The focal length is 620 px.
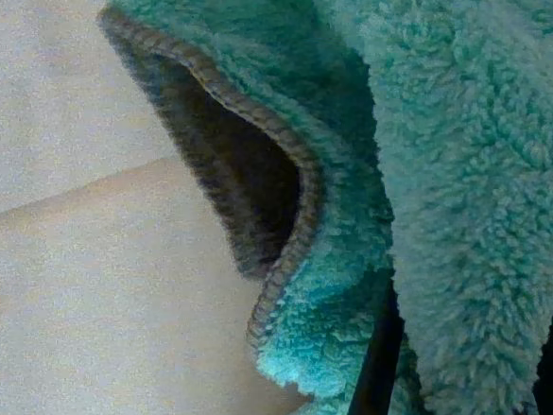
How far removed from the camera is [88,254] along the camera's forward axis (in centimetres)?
16.0

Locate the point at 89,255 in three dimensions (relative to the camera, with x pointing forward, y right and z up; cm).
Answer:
(16.0, -4.4, -1.2)

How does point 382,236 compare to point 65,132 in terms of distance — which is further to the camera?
point 65,132

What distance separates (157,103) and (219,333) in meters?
0.060

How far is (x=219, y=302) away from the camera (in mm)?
162

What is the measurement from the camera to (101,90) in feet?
0.517

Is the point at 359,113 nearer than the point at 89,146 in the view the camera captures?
Yes

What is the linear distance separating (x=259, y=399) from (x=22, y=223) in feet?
0.235

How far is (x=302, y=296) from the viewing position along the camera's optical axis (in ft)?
0.416

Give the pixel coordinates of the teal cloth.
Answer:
(458, 164)

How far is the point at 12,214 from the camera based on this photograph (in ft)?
0.522

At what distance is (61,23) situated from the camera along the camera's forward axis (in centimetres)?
15.6

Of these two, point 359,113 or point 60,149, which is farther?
point 60,149

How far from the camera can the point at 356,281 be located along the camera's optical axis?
127 millimetres

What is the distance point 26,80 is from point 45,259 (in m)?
0.041

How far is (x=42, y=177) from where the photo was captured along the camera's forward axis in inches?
6.24

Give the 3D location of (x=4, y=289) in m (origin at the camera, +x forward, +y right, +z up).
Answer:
(0.160, -0.063, -0.020)
